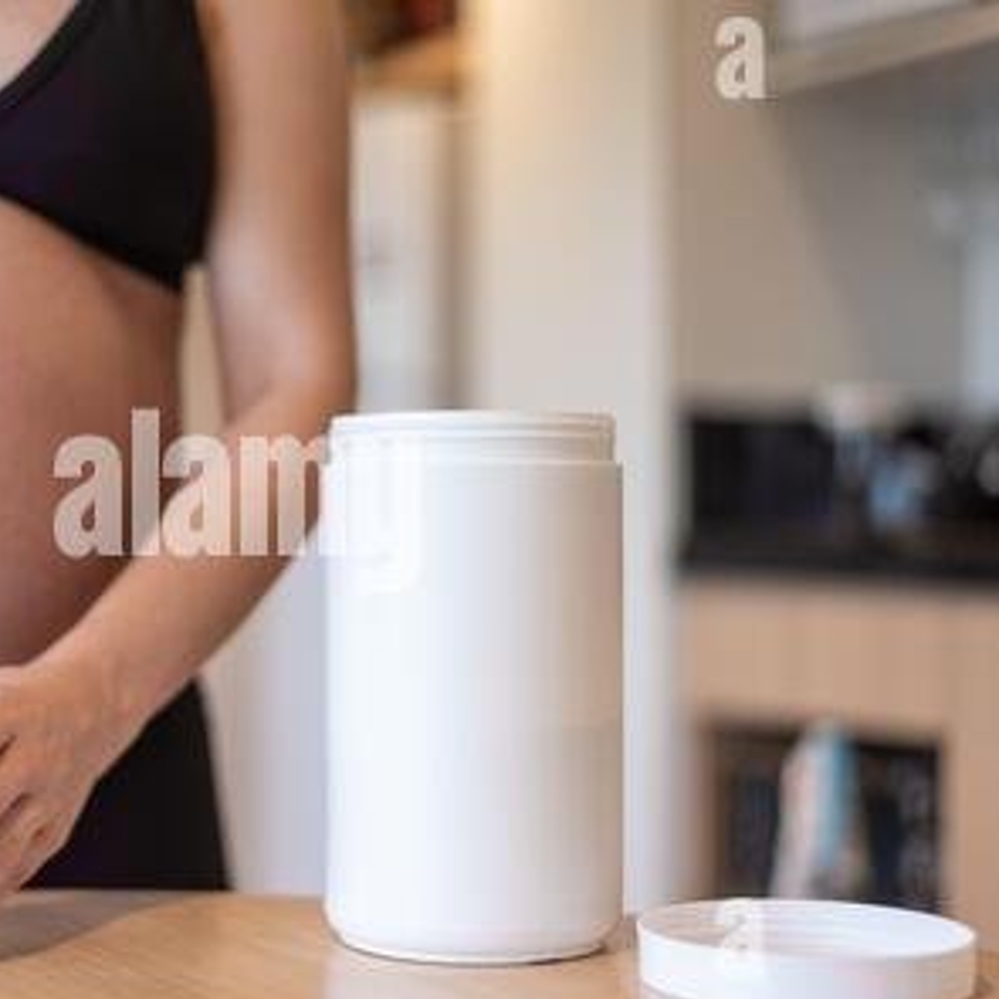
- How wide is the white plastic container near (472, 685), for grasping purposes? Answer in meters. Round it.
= 0.1
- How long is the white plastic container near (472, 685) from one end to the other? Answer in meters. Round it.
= 0.2
